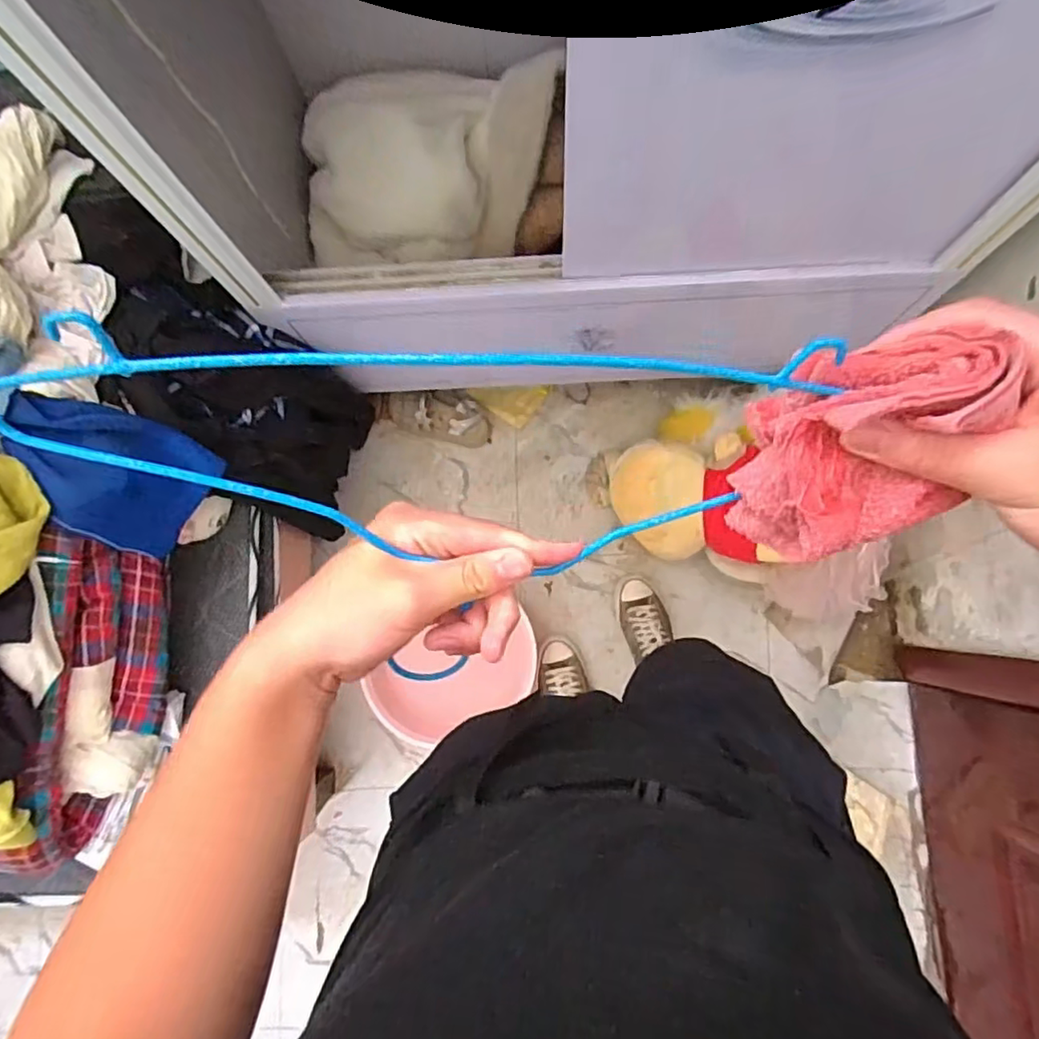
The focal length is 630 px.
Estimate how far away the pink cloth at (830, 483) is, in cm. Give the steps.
Opposite edges: (728, 489), (1029, 387)
Actual size ~ 14.7 cm
Apparent size = sqrt((1029 - 728)**2 + (489 - 387)**2) = 318 px
Depth = focal length * actual size / apparent size = 630 * 14.7 / 318 = 29.1 cm
